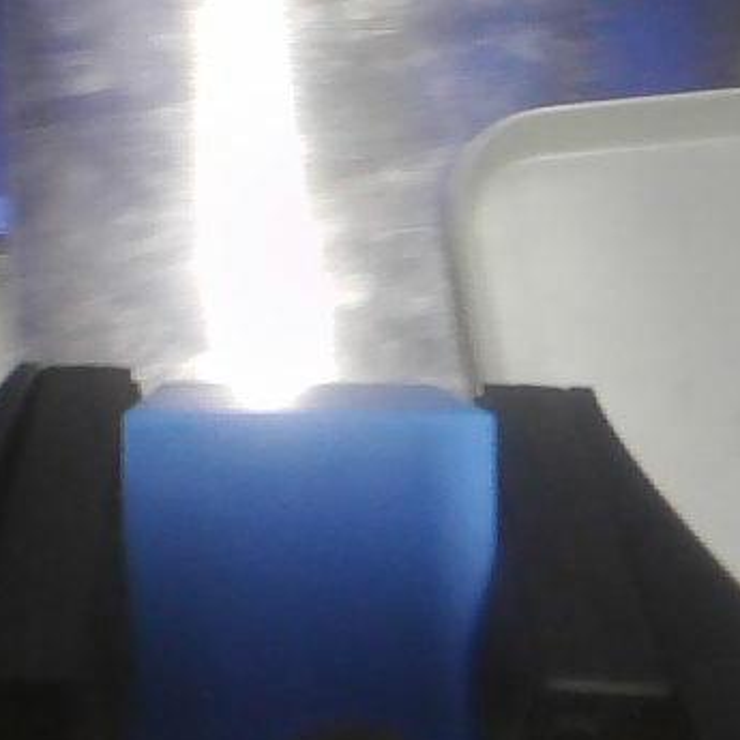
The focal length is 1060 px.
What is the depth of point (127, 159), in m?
0.32
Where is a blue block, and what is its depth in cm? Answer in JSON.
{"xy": [312, 541], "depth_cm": 9.6}
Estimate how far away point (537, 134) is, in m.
0.31
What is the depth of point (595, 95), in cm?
33.0
